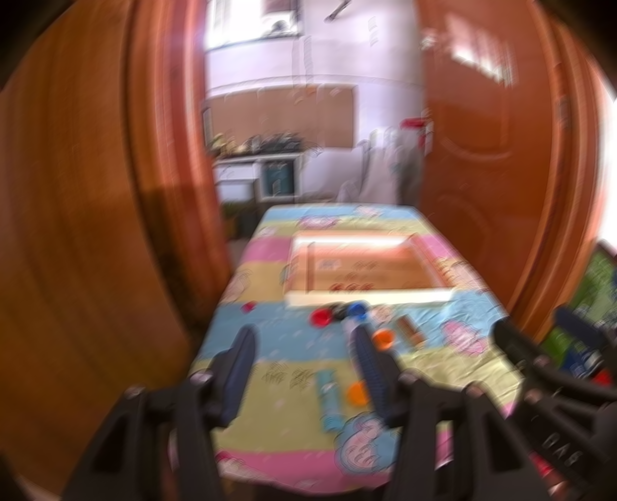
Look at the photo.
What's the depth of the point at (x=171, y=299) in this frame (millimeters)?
Around 291 mm
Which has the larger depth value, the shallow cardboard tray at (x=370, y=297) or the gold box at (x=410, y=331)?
The shallow cardboard tray
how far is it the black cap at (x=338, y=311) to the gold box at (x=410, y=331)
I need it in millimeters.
Around 118 mm
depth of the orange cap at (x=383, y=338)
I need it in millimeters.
Around 320 mm
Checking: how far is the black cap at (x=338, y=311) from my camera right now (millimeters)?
Around 367 mm
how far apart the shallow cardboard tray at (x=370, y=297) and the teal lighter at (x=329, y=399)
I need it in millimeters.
Around 184 mm
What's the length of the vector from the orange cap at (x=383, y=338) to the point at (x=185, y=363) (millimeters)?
Around 293 mm
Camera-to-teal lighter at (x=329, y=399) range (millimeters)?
Around 243 mm
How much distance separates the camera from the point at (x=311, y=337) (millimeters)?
Around 336 mm
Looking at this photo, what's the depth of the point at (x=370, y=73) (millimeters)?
Around 1612 mm
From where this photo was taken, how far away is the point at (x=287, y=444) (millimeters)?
Around 202 mm
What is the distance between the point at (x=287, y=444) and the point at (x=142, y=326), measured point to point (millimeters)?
Around 206 mm
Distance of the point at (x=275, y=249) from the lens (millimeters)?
Around 561 mm
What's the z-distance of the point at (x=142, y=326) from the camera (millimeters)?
Around 214 mm
